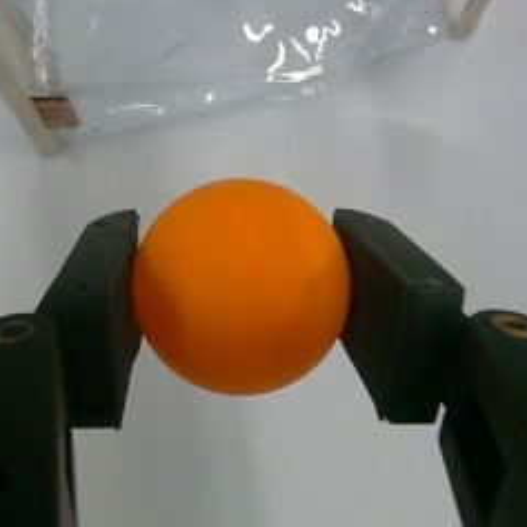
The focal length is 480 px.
In the real world, how wide is the orange ball located at x=239, y=267? Reply in plain English. The breadth of the orange ball located at x=239, y=267 is about 1.6 inches.
